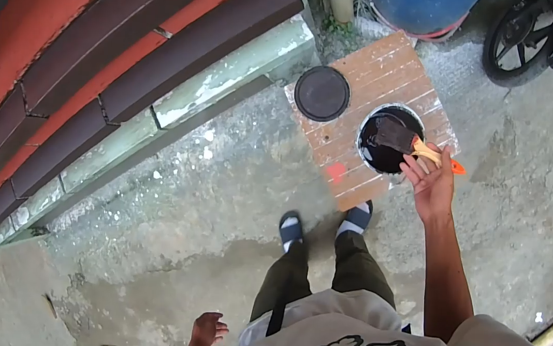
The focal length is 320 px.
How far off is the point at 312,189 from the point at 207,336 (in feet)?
3.12

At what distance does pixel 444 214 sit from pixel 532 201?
1298 millimetres

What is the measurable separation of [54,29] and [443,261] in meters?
0.82

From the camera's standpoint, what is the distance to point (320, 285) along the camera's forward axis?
4.993ft

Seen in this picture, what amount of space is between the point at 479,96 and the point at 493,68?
178 mm

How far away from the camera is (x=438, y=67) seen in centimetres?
130.6

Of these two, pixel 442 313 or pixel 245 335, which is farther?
pixel 245 335

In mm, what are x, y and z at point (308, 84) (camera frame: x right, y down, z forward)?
(103, -282, 992)

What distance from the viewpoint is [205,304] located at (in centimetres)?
163.9

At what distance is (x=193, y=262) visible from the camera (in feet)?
5.46

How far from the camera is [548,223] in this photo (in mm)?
1247

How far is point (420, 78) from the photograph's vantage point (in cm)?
92.2

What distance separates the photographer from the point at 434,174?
593mm

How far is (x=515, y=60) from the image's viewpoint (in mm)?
1216

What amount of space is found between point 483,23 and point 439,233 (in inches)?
53.62

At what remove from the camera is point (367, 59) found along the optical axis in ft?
3.10

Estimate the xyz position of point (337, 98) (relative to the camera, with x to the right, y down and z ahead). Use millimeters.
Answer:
(195, -234, 977)

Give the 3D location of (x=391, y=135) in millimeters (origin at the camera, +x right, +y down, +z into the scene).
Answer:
(215, -66, 567)

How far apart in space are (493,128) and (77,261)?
266.4cm
